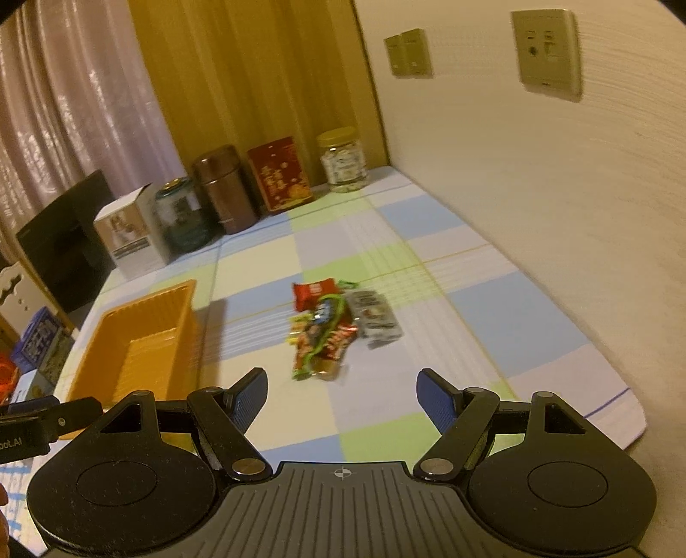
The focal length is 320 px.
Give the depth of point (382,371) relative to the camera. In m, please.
Depth: 0.337 m.
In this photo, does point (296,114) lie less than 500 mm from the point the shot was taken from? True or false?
False
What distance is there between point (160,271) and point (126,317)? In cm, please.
They're about 22.8 cm apart.
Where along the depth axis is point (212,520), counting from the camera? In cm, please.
4.1 cm, roughly.
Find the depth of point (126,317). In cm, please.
47.1 cm, roughly.
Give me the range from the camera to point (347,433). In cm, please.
The depth is 29.0 cm.
